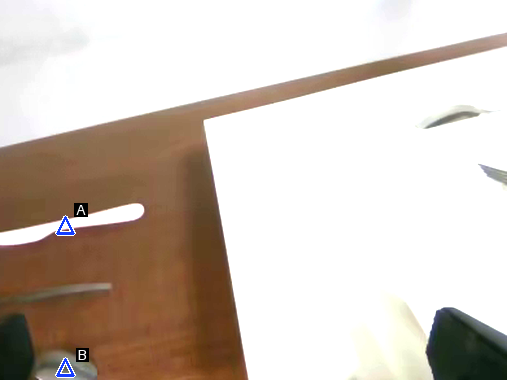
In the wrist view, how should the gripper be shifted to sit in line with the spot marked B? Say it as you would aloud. Left: four inches, down: six inches
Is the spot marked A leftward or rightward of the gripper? Left
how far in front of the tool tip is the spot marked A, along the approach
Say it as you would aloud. Eleven inches
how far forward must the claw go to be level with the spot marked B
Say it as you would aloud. Five inches
